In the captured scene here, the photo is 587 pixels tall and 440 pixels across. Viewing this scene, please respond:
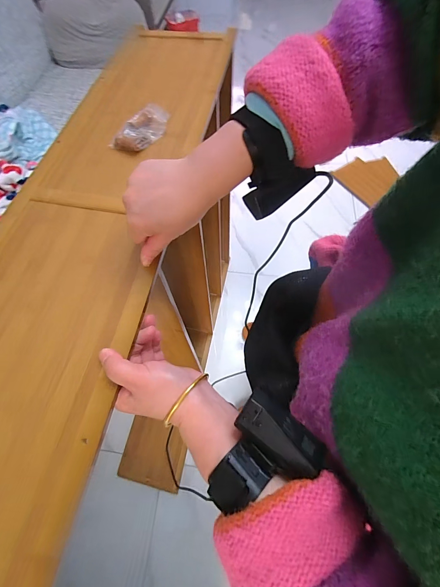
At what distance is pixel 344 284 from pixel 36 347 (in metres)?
0.335

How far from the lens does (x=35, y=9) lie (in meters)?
1.178

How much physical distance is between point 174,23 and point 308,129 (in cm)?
240.4

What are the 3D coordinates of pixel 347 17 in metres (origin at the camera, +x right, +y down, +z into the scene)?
(0.091, -0.200, 0.187)

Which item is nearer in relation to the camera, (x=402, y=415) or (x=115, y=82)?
(x=402, y=415)

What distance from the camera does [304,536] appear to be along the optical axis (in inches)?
8.19

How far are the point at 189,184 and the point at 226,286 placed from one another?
1188 mm

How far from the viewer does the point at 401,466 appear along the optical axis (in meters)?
0.175

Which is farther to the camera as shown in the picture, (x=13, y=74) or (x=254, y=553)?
(x=13, y=74)

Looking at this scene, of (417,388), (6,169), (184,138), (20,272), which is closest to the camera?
(417,388)

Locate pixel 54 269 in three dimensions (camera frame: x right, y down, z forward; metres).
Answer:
(-0.198, -0.031, 0.329)

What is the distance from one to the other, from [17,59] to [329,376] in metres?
1.790

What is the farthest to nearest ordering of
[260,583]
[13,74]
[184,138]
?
[13,74] > [184,138] > [260,583]

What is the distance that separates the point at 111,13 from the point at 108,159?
4.975 ft

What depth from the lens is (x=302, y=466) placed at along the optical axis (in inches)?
9.23

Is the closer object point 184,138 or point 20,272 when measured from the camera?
point 20,272

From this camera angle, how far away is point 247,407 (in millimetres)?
247

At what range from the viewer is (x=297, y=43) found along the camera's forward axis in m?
0.196

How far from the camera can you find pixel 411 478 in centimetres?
16.8

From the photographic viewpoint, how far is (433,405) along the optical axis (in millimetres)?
174

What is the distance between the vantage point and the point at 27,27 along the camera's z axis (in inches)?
45.70

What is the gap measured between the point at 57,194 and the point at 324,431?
0.407 meters

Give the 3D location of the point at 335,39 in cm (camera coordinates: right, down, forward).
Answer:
(8.5, -19.0, 19.5)
